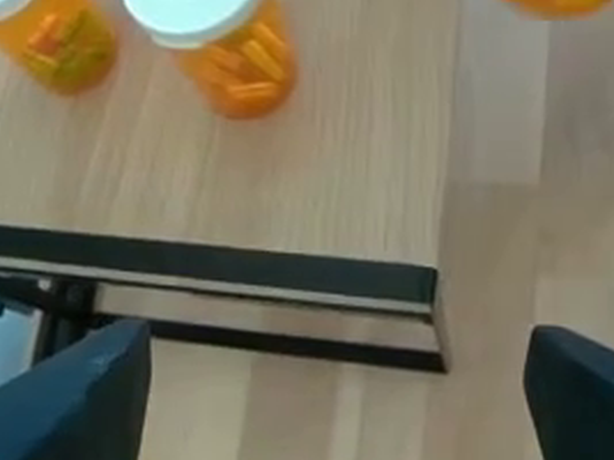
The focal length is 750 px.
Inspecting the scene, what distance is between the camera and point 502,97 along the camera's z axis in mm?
420

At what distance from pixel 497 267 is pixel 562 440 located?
30.3 cm

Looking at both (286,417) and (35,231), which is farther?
(286,417)

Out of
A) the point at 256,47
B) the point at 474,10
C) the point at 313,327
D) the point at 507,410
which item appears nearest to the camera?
the point at 256,47

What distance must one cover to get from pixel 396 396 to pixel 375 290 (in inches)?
6.59

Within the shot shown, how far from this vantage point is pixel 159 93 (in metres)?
0.294

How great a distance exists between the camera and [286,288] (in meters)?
0.235

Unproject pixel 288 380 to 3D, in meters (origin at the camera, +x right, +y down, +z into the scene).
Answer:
(-0.010, 0.079, 0.392)

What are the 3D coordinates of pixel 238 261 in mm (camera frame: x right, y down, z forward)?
(-23, 10, 240)

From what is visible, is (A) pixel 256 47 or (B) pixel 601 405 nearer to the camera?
(B) pixel 601 405

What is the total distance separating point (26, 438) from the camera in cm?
6.8

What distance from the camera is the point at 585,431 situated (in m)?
0.090

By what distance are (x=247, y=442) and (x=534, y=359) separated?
30.2 centimetres

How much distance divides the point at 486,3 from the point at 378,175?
22.4 cm

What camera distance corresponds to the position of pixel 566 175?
39.9 cm

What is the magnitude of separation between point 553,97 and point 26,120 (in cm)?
27.6

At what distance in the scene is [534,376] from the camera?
0.344 feet

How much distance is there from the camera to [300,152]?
0.275 meters

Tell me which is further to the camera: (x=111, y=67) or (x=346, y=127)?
(x=111, y=67)

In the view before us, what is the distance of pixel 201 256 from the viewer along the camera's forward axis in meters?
0.243

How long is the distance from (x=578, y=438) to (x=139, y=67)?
249mm

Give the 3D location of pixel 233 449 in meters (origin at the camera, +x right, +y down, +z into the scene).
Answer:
(-0.039, 0.114, 0.386)

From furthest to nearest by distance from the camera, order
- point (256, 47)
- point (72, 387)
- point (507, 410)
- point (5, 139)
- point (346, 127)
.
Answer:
1. point (507, 410)
2. point (5, 139)
3. point (346, 127)
4. point (256, 47)
5. point (72, 387)
